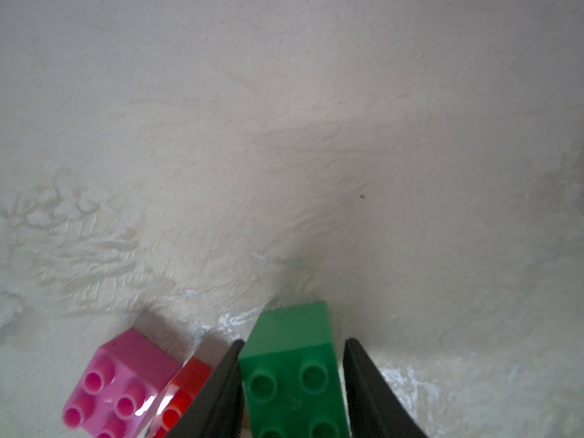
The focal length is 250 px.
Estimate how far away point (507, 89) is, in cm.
11.4
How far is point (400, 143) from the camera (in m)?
0.117
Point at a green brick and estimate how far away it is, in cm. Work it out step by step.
Pixel: (288, 356)
Edges: (243, 385), (337, 369)
Size in pixels = √((337 − 243)² + (385 − 369)²) = 95 px
Real size ≈ 2.9 cm
Distance = focal length × real size ÷ size in pixels = 250 × 2.9 ÷ 95 = 7.6 cm
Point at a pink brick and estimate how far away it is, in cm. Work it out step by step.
Pixel: (110, 406)
Edges: (86, 369), (155, 409)
Size in pixels = √((155 − 86)² + (409 − 369)²) = 80 px
Real size ≈ 3.2 cm
Distance = focal length × real size ÷ size in pixels = 250 × 3.2 ÷ 80 = 10.0 cm
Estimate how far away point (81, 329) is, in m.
0.125
